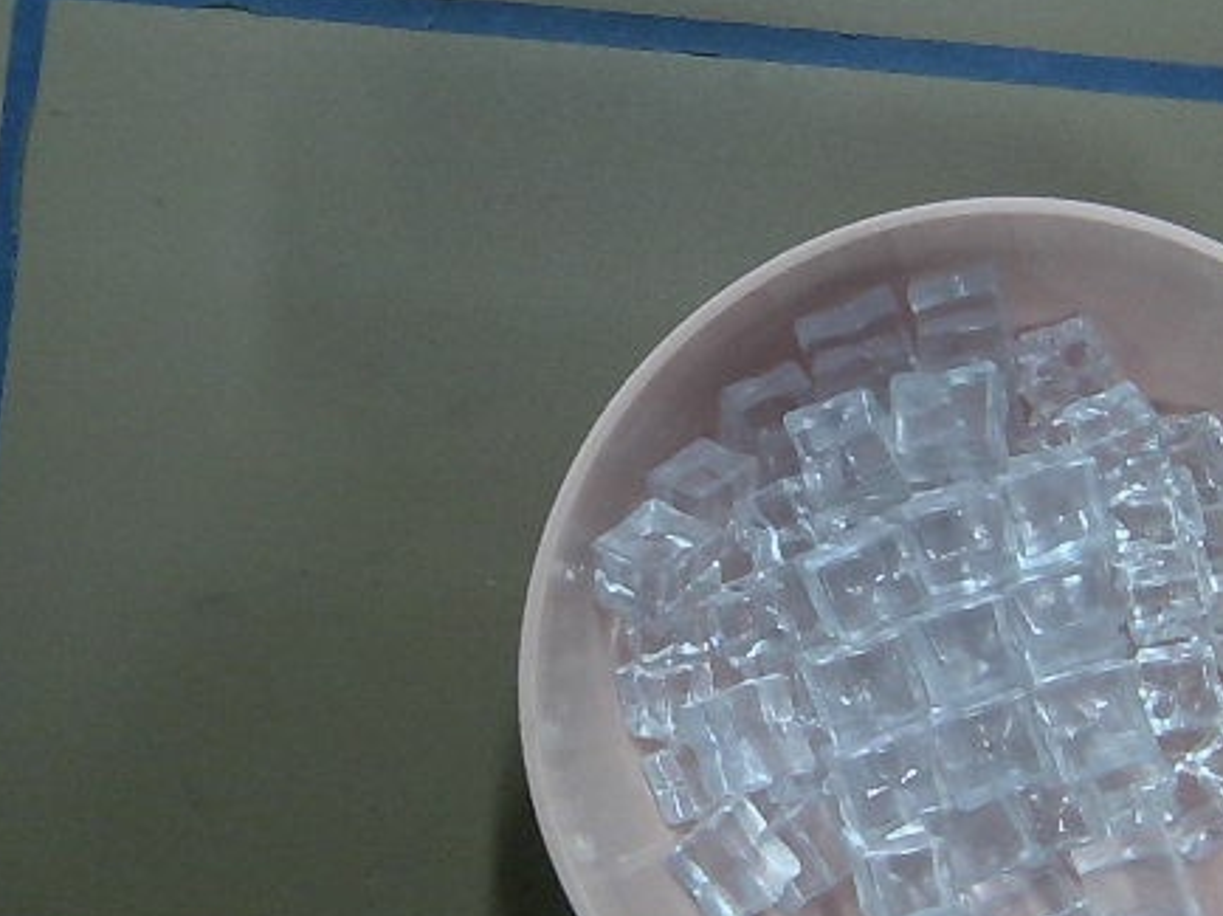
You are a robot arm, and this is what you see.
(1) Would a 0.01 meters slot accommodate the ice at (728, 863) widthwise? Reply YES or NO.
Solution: NO
